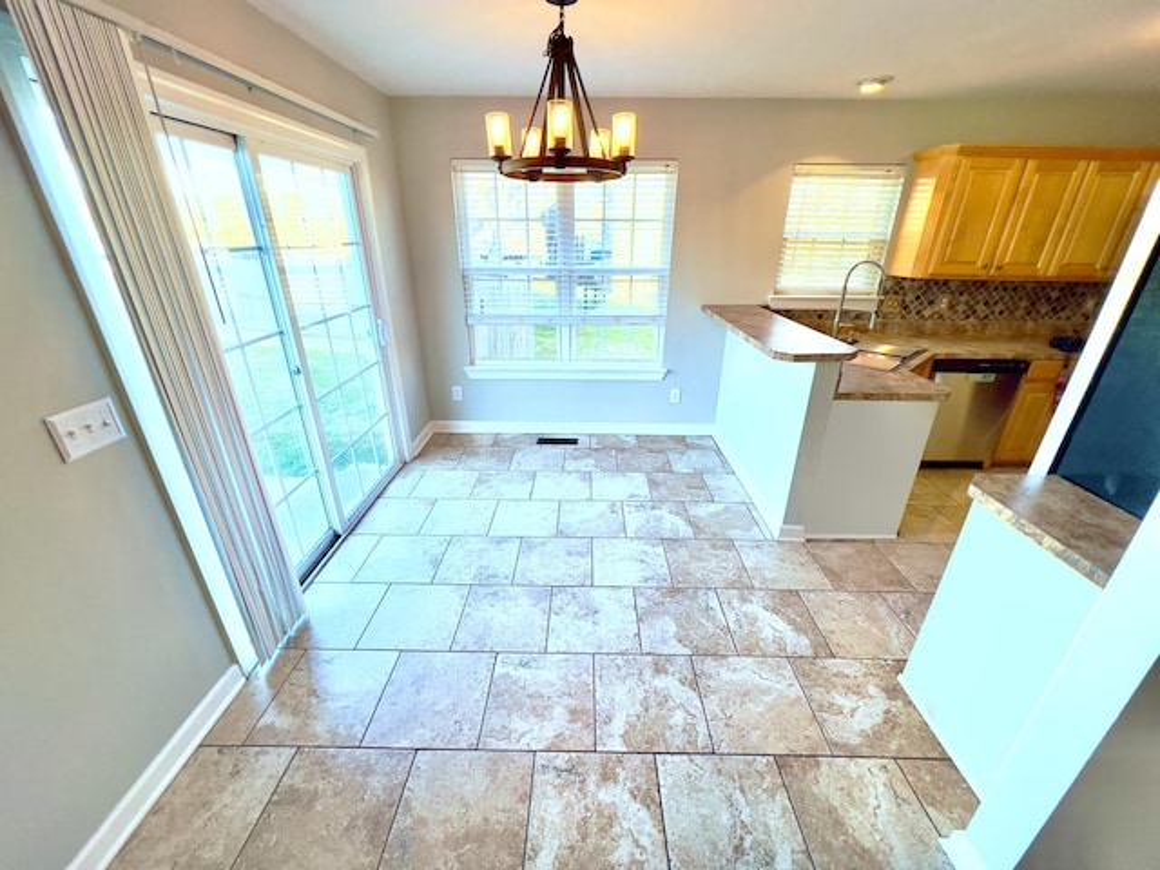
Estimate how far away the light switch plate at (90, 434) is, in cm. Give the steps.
Endpoints: (53, 443), (118, 414)
Real span ≈ 18.7 cm
Span in the image = √((118 − 53)² + (443 − 414)²) = 71 px
Focal length ≈ 460 px
Depth = focal length × real span ÷ span in the image = 460 × 18.7 ÷ 71 = 121.2 cm
